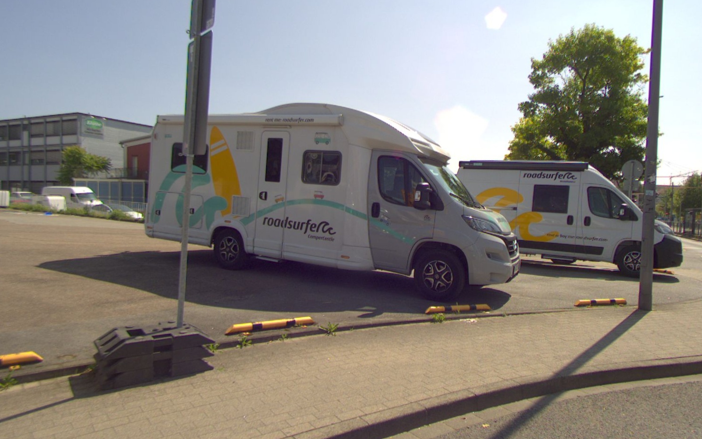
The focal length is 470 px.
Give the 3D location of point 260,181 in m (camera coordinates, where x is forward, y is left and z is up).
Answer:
(7.93, 1.53, 0.62)

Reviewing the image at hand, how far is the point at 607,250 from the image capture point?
10.7m

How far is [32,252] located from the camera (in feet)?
28.2

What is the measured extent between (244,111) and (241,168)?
1605mm

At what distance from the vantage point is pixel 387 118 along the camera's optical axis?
701 cm

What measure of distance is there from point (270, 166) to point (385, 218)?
319cm

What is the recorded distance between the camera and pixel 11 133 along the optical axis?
203 ft

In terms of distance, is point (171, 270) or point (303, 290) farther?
point (171, 270)

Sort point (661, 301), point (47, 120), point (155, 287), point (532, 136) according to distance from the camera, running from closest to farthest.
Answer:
point (155, 287)
point (661, 301)
point (532, 136)
point (47, 120)

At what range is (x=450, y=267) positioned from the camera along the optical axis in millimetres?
6539

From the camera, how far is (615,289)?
328 inches

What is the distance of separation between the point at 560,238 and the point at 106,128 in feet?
198

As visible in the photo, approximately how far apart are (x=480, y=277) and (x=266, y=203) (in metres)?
3.67

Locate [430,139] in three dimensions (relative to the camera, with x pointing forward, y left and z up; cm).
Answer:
(752, -129, 124)

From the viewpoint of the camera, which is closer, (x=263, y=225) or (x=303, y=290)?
(x=303, y=290)

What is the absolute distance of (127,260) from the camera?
8530mm

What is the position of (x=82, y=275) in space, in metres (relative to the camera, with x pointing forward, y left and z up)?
(6.98, 3.97, -0.80)

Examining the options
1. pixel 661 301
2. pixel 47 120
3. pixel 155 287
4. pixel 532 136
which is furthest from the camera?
pixel 47 120

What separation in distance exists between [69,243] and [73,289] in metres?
4.96

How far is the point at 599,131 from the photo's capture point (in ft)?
100

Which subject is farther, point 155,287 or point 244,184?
point 244,184

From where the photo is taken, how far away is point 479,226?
6522 millimetres

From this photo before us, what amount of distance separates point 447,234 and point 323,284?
2.10 metres
